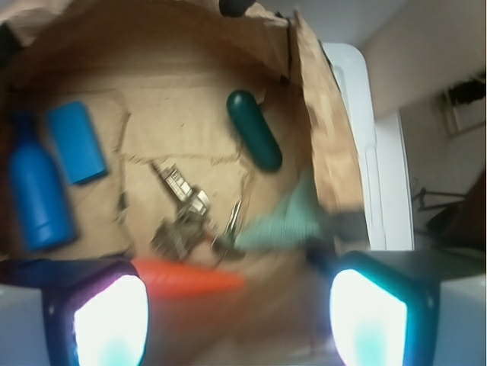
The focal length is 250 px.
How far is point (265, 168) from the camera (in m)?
0.218
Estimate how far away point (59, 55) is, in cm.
18.7
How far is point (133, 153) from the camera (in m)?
0.212
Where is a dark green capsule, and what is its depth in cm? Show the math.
Pixel: (255, 130)
Edges: (234, 92), (274, 171)
Size in pixels = sqrt((274 - 234)^2 + (171 - 92)^2) = 89 px
Physical size ≈ 7.4 cm
Depth = focal length * physical size / size in pixels = 250 * 7.4 / 89 = 20.8 cm
